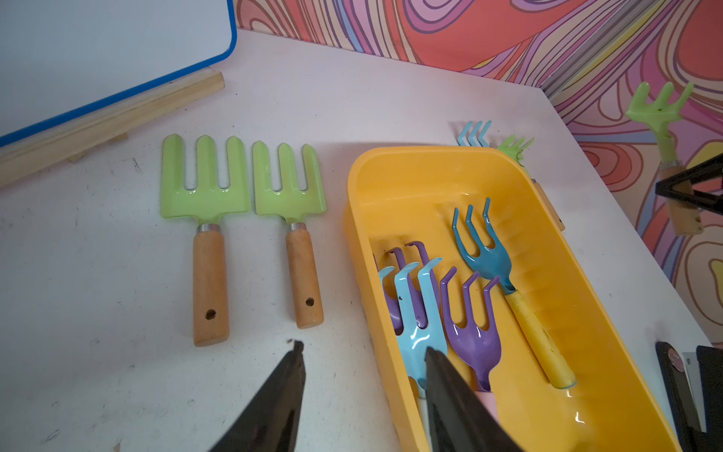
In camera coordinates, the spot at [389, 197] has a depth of 0.302 meters.
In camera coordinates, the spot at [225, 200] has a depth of 0.233 meters.
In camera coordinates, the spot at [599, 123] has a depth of 0.604 meters.
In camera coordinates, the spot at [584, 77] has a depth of 0.622 meters.
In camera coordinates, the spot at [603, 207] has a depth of 0.499 meters.
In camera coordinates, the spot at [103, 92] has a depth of 0.190 meters.
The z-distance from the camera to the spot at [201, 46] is 0.228 meters.
